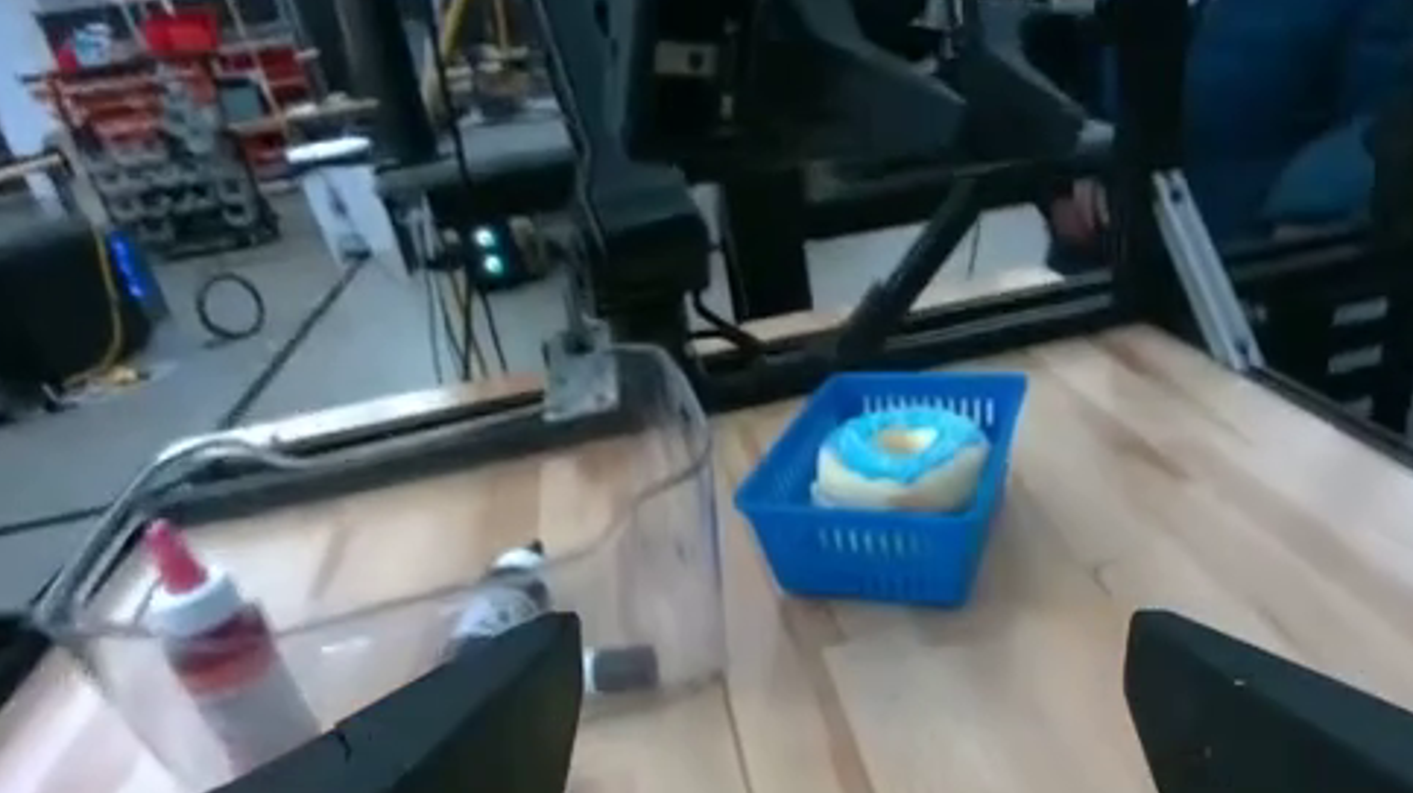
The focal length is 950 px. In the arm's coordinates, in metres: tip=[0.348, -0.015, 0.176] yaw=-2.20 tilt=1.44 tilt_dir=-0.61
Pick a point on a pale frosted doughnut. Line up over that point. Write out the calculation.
Pale frosted doughnut: at (896, 457)
Spot straight below the gripper: below the image
Error right in the image: about 0.024 m
Error up in the image: about 0.303 m
Image right, in the arm's axes = (cos(yaw), sin(yaw)) = (cos(-2.20), sin(-2.20)) = (-0.589, -0.808)
Image up, in the arm's axes = (-sin(yaw), cos(yaw)) = (0.808, -0.589)
Move = error right * image right + error up * image up = 0.024 * (-0.589, -0.808) + 0.303 * (0.808, -0.589) = (0.231, -0.198) m
Target = tip + move = (0.348, -0.015) + (0.231, -0.198) = (0.579, -0.213) m
Length of the move = sqrt(0.231^2 + (-0.198)^2) = 0.304 m
Lined up to begin with (within 0.02 m)? 0.304 >= 0.02, so no
